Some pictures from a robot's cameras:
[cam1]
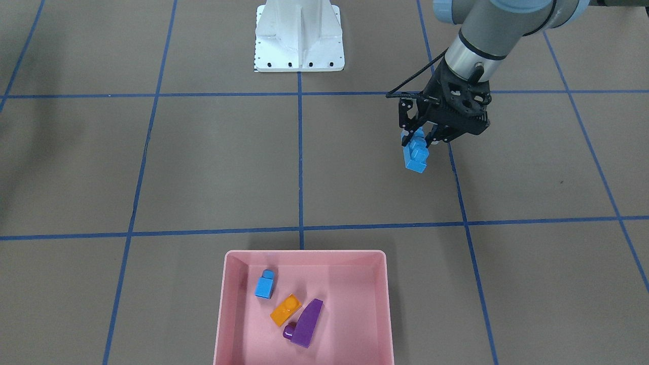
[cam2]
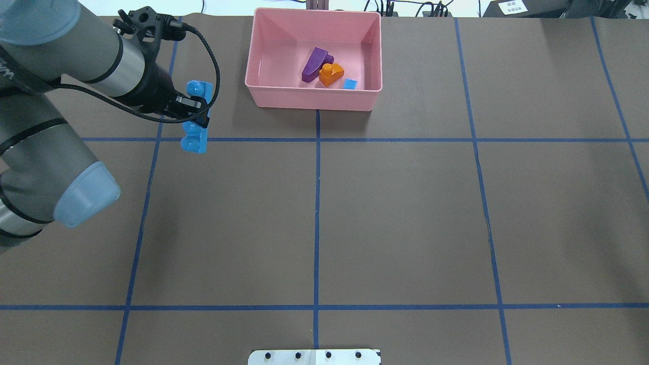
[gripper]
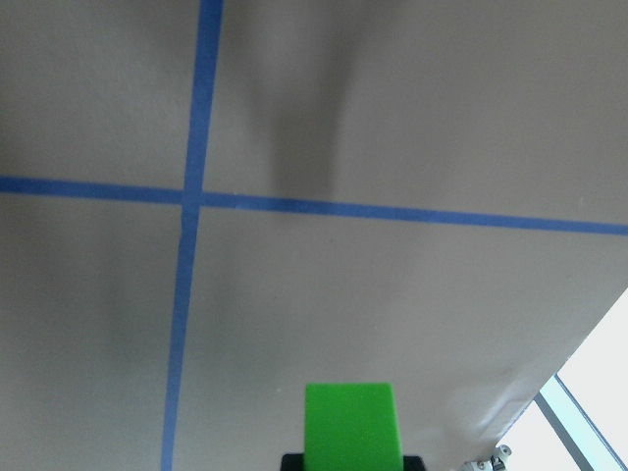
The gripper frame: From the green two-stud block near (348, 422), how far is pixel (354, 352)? It comes to 9.3in.
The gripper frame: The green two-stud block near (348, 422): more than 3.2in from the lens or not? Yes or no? yes
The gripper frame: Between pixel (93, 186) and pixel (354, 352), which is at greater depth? Pixel (354, 352) is the more distant one.
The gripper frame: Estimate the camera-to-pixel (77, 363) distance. Its depth is about 12.5in.
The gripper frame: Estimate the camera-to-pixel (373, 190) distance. Its depth is about 11.3in.
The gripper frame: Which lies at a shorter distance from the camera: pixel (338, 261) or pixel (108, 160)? Pixel (108, 160) is nearer.
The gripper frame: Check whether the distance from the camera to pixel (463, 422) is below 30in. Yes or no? yes
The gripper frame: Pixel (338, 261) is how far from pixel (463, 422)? 13.0in or so.
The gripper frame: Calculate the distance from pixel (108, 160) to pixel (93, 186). Somewhere around 0.7in.
